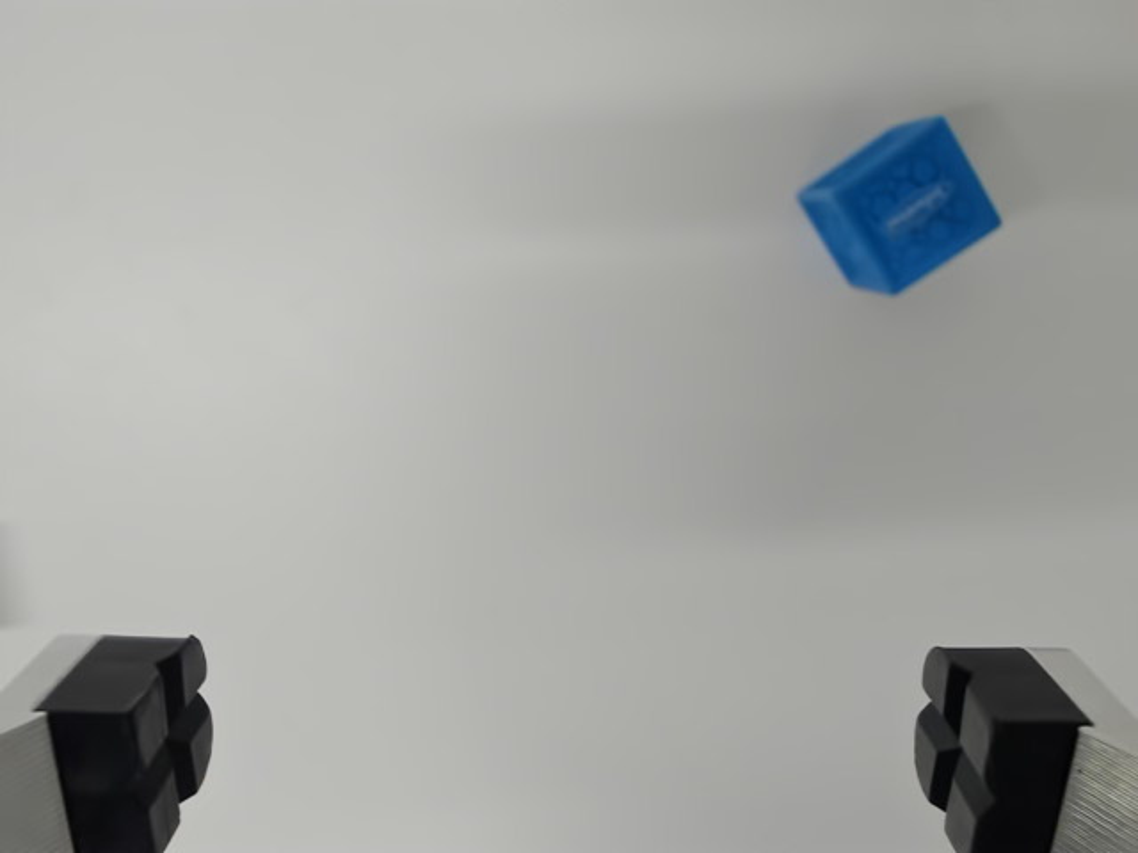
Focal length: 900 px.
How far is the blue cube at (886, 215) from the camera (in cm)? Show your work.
Physical size ≈ 7.1 cm
Opposite edges: (828, 253), (970, 162)
Size in pixels = √((970 − 828)² + (253 − 162)²) = 169 px
Distance from the camera = focal length × physical size / size in pixels = 900 × 7.1 / 169 = 37.8 cm
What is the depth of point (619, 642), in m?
0.48
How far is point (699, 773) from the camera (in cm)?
49.7
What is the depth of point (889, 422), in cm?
45.5
